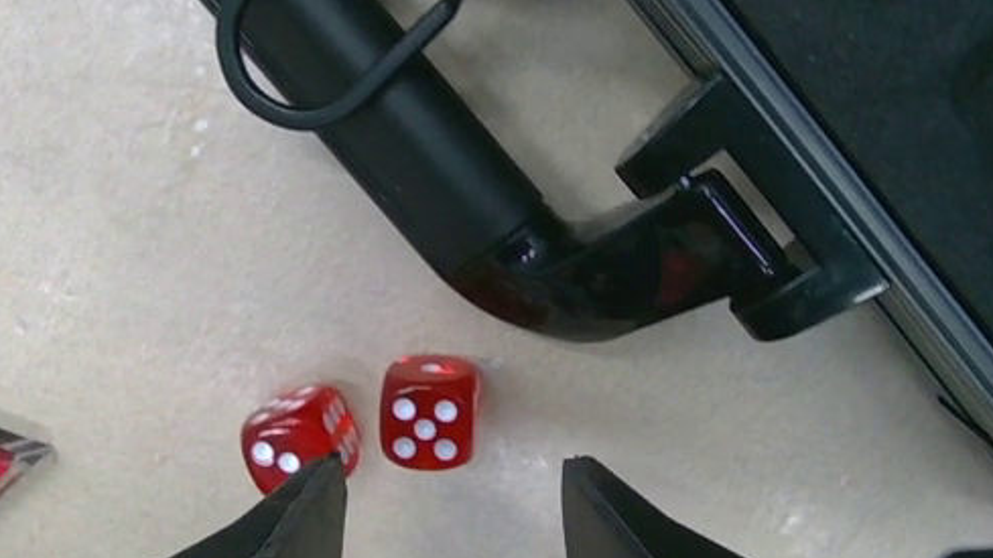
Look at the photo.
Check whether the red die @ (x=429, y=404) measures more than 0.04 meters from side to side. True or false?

false

